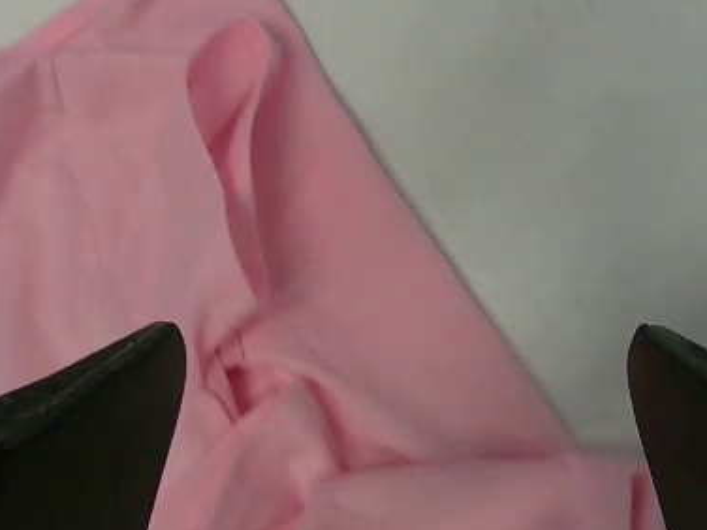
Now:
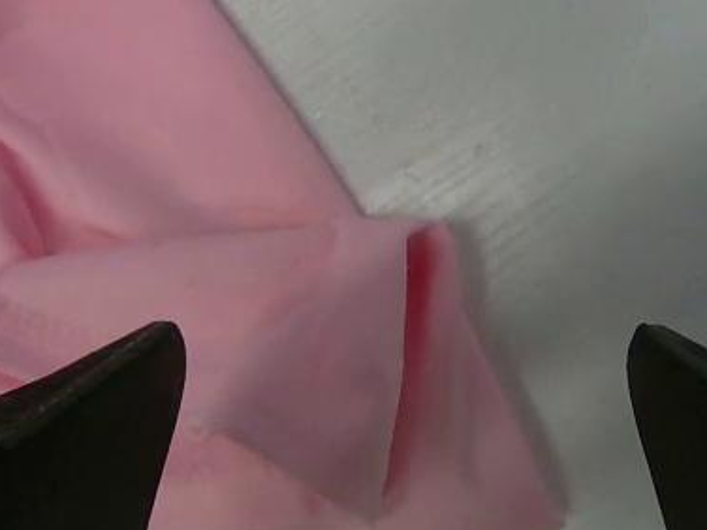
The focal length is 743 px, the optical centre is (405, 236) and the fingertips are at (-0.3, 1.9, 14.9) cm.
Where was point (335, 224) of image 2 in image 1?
[566, 457]
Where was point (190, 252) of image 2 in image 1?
[460, 474]
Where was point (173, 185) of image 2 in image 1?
[434, 418]
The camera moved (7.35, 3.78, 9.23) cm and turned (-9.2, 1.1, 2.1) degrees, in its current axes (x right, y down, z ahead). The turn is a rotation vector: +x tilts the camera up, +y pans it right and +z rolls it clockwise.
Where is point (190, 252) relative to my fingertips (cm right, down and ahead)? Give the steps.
Match in image 1: (460, 474)
Lens distortion: small
With the camera's turn undone = (460, 474) rotated by (9.2, -1.1, -2.1) degrees = (450, 346)
Shift in x = 450 - 190 = 260 px
Pixels from centre = 450 - 405 = 45 px
Depth = (focal length * move right - pixels from centre * move ahead) / shift = (743 * 7.35 - 45 * 9.23) / 260 = (5461.05 - 415.35) / 260 = 5045.7 / 260 = 19.4 cm
Right of the camera = (x - centre x) * depth / focal length = (190 - 405) * 19.4 / 743 = -5.6 cm
Down from the camera = (y - centre y) * depth / focal length = (252 - 236) * 19.4 / 743 = 0.4 cm
Offset = (right, down, depth) - fingertips = (-5.6, 0.4, 19.4) - (-0.3, 1.9, 14.9) = (-5.3, -1.5, 4.5) cm
Between the fingers? no
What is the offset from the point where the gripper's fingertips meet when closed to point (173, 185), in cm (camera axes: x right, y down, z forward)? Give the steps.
Match in image 1: (434, 418)
Lens distortion: small
With the camera's turn undone = (434, 418) rotated by (9.2, -1.1, -2.1) degrees = (423, 294)
Shift in x = 423 - 173 = 250 px
Pixels from centre = 423 - 405 = 18 px
Depth = (focal length * move right - pixels from centre * move ahead) / shift = (743 * 7.35 - 18 * 9.23) / 250 = (5461.05 - 166.14) / 250 = 5294.91 / 250 = 21.2 cm
Right of the camera = (x - centre x) * depth / focal length = (173 - 405) * 21.2 / 743 = -6.6 cm
Down from the camera = (y - centre y) * depth / focal length = (185 - 236) * 21.2 / 743 = -1.5 cm
Offset = (right, down, depth) - fingertips = (-6.6, -1.5, 21.2) - (-0.3, 1.9, 14.9) = (-6.3, -3.4, 6.3) cm
Between the fingers? no
